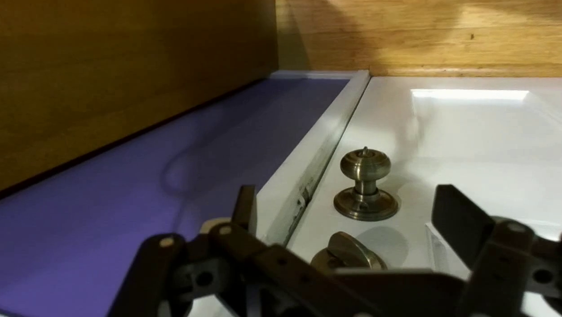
- camera-to-door seen at [478, 132] distance: 598mm.
- 3D dist the door seen at [478, 132] to the lock seen at [350, 251]: 471mm.
- depth at the lock seen at [350, 251]: 259mm.
- depth at the knob seen at [365, 165]: 327mm.
- distance camera to the spot at [143, 169]: 478mm.
- the spot at [489, 150] depth from viewpoint: 507mm.
- sensor-to-spot at [158, 262] distance: 97mm.
